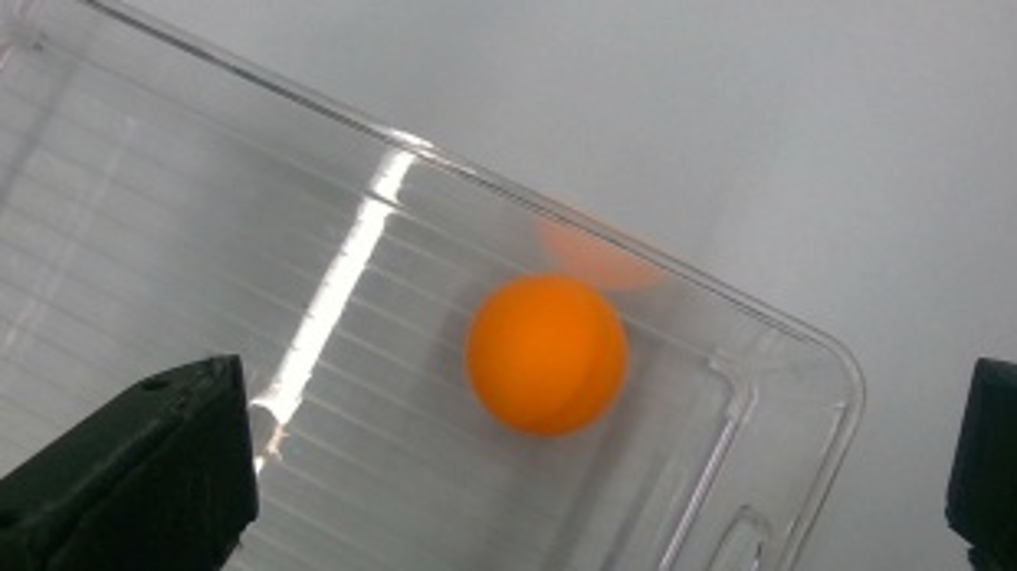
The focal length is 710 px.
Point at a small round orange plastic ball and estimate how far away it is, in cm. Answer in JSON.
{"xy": [546, 349], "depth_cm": 16.7}
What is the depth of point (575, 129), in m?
0.215
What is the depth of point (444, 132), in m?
0.218
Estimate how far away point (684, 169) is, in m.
0.212
